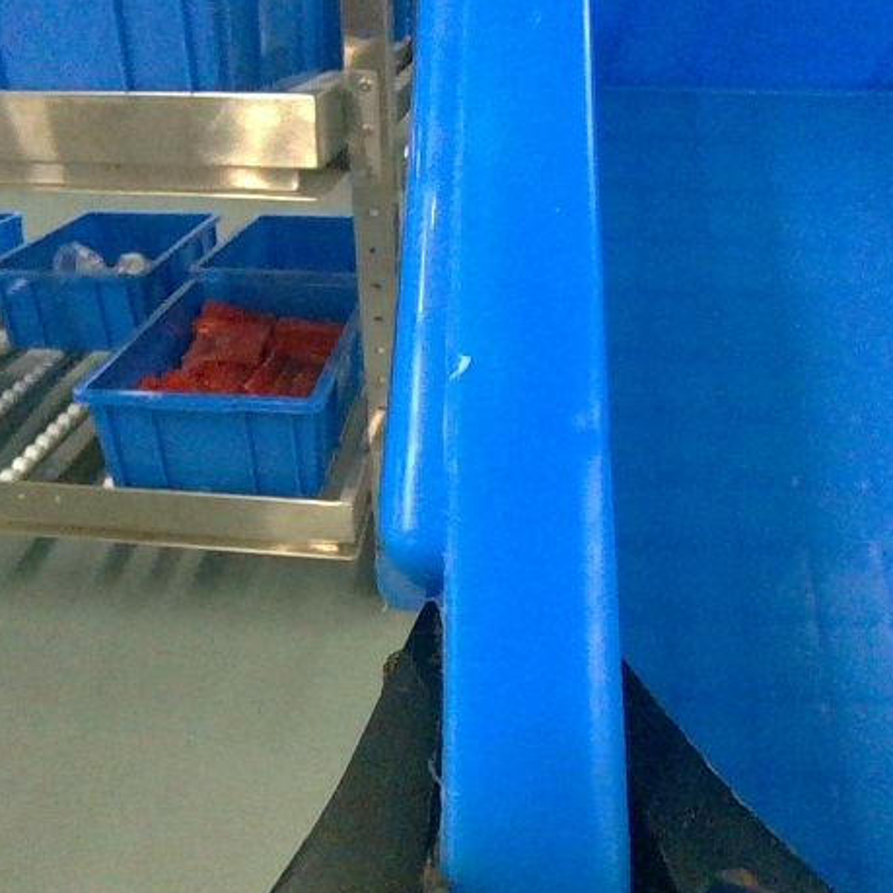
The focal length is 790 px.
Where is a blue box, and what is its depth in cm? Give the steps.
Location: (61, 312)
Endpoints: (7, 328), (216, 221)
Size in the image = √((216 - 7)² + (328 - 221)²) = 235 px
Actual size ≈ 53.5 cm
Distance = focal length · actual size / size in the image = 790 · 53.5 / 235 = 179.9 cm
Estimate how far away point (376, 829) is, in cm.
6.5
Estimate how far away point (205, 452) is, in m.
1.15
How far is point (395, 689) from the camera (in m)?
0.10
